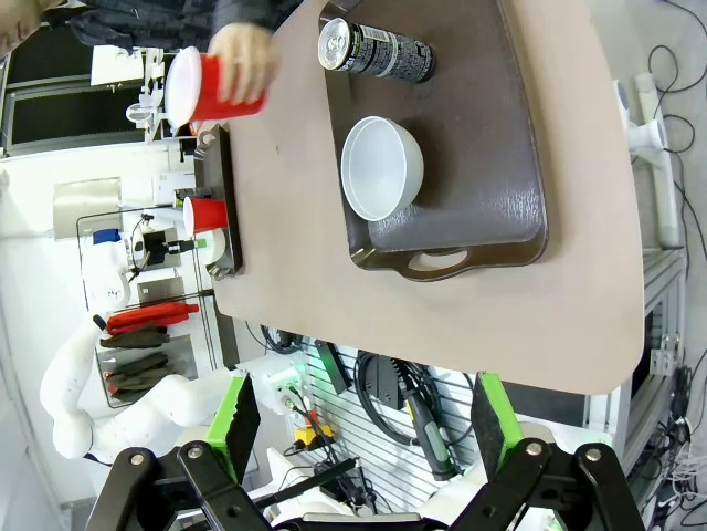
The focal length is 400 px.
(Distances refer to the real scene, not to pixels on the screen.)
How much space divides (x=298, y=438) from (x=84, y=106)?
4580mm

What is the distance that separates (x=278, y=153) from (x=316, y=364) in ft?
1.86

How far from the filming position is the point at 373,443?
872 millimetres

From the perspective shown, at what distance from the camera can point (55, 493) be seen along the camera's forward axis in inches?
128.54

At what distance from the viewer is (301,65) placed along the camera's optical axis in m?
0.62

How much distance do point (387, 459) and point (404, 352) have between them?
1.497 feet

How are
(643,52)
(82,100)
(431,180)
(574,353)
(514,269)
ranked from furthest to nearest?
(82,100) → (643,52) → (431,180) → (514,269) → (574,353)

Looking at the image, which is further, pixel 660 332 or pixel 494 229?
pixel 660 332

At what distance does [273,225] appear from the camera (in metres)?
0.79

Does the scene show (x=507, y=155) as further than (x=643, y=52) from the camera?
No

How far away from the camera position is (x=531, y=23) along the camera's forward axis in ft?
0.96

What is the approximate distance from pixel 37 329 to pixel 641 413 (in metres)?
4.96

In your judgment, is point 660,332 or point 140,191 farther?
point 140,191

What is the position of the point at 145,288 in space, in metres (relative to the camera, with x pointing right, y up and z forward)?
(-2.332, -0.165, 4.057)

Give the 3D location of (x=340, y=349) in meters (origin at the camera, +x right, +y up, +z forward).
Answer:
(-0.033, -0.183, 0.959)

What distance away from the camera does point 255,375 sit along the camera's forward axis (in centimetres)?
108.2

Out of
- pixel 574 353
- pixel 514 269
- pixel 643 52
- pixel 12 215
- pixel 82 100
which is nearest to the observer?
pixel 574 353

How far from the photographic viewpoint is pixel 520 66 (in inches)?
12.41

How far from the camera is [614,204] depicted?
27.2 centimetres

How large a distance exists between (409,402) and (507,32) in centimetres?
59.5

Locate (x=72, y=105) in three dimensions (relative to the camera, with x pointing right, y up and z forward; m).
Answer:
(-3.246, 1.928, 3.511)

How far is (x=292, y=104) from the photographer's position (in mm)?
663

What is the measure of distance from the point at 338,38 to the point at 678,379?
1.21 meters
